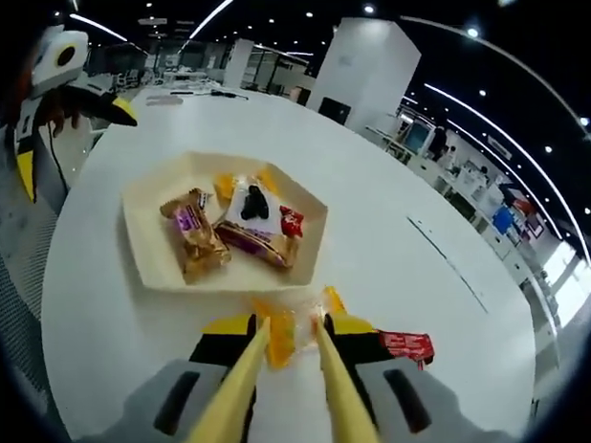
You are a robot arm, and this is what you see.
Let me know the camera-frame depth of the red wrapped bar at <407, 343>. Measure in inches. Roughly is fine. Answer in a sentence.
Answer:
The red wrapped bar at <407, 343> lies at roughly 6 in from the camera.
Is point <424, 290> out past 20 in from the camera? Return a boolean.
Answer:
false
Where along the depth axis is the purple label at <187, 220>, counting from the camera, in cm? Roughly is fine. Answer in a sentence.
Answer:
The purple label at <187, 220> sits 15 cm from the camera.
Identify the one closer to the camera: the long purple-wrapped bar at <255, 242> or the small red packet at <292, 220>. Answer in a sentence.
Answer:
The long purple-wrapped bar at <255, 242> and the small red packet at <292, 220> differ in depth, and the closer of them is the long purple-wrapped bar.
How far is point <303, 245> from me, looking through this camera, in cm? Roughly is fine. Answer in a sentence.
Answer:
From the lens, point <303, 245> is about 20 cm away.
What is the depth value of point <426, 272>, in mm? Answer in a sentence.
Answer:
Point <426, 272> lies at roughly 261 mm from the camera.
